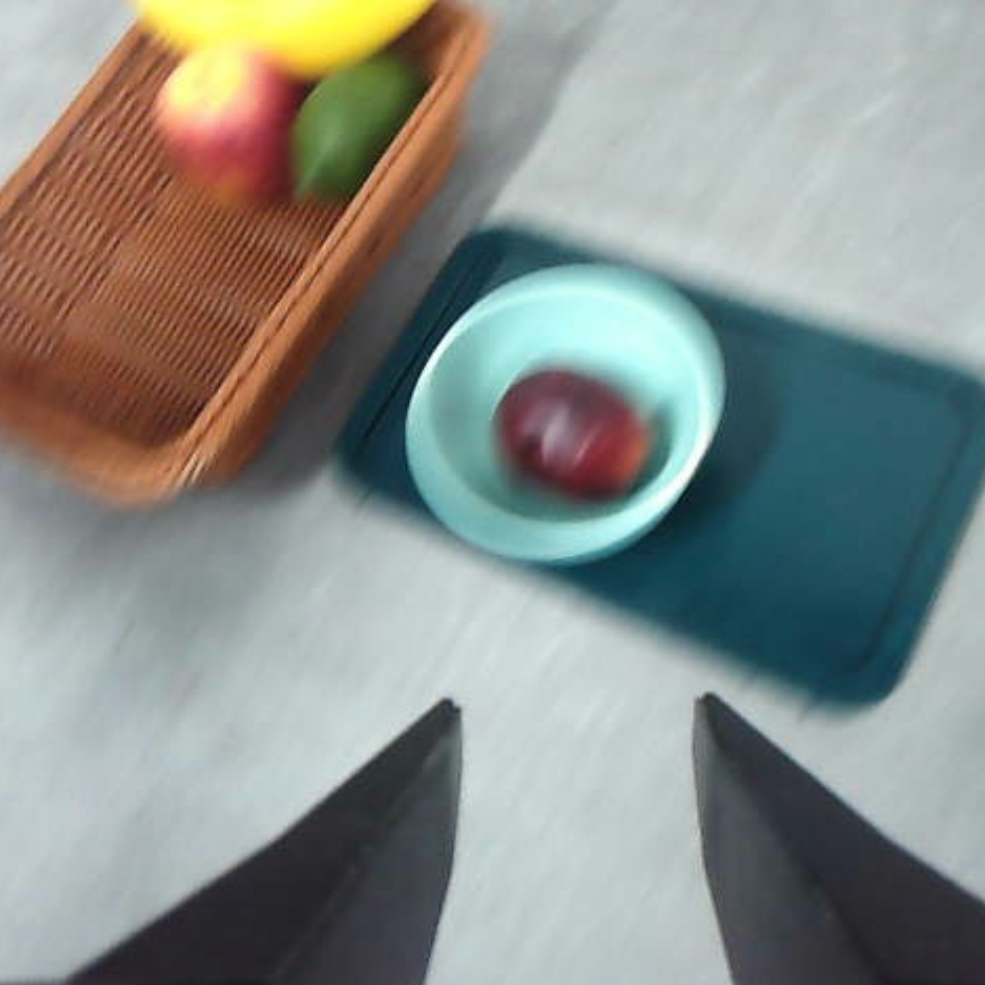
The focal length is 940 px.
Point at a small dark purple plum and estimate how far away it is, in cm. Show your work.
Pixel: (572, 431)
Endpoints: (500, 406), (644, 465)
Size in pixels = √((644 - 500)² + (465 - 406)²) = 156 px
Physical size ≈ 6.3 cm
Distance = focal length · physical size / size in pixels = 940 · 6.3 / 156 = 38.0 cm
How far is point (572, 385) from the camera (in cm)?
38.0
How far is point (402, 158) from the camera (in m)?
0.426
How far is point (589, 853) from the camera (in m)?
0.360
